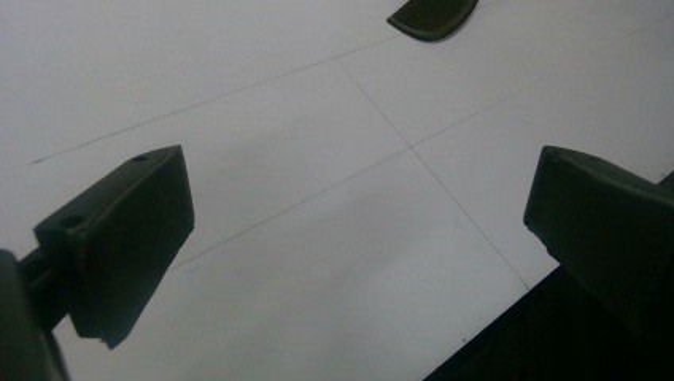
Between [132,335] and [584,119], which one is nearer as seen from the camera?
[132,335]

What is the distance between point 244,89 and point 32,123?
122 millimetres

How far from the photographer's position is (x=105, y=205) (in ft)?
0.199

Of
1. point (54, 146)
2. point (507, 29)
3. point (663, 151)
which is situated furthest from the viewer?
point (507, 29)

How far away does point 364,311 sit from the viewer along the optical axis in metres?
0.173

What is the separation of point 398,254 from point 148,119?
170mm

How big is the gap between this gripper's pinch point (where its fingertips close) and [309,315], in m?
0.091

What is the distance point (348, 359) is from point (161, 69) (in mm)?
215

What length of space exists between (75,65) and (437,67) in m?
0.253

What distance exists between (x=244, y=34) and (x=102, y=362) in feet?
0.733

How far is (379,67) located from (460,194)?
0.114m

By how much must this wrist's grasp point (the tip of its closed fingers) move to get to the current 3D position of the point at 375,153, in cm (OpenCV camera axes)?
(2.0, -1.9, 11.3)

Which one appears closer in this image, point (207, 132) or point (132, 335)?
point (132, 335)

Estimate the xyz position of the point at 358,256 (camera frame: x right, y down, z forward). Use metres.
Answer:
(0.011, 0.035, 0.186)

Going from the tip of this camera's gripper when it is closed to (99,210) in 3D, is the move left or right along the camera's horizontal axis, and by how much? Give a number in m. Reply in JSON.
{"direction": "left", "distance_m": 0.046}

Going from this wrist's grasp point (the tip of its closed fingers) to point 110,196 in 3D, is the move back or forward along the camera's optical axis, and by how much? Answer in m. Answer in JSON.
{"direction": "back", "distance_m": 0.044}

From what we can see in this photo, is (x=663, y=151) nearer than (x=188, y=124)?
No

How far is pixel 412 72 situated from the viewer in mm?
261

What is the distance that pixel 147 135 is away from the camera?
0.671 feet

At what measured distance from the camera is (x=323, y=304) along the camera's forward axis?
0.564 feet

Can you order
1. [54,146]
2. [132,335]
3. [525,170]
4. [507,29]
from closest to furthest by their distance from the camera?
[132,335] → [54,146] → [525,170] → [507,29]

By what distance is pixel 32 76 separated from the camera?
21.4 cm

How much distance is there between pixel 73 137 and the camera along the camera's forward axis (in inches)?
7.77

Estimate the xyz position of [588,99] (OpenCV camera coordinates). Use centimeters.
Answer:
(20.1, -7.3, 27.3)

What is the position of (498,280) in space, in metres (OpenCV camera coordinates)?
(0.089, 0.050, 0.190)

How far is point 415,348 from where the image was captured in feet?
0.549

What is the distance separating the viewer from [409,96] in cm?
24.9
